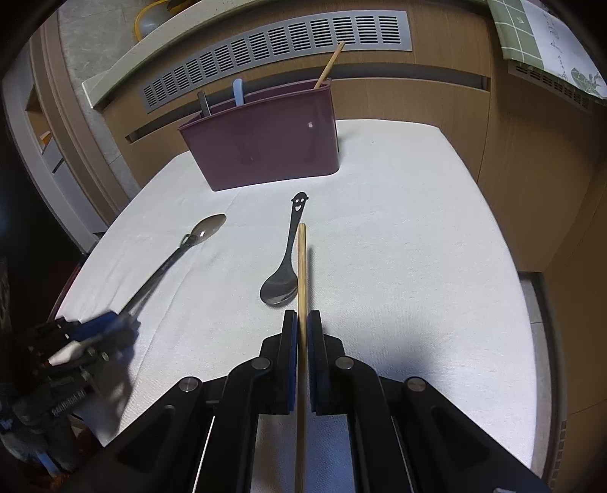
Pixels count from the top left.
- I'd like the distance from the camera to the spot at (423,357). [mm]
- 117 mm.
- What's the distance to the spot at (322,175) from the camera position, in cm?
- 26.3 cm.
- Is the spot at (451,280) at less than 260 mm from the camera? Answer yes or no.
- Yes.
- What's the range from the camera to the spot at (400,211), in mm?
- 199 mm.
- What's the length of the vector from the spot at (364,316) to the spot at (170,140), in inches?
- 23.7 in.
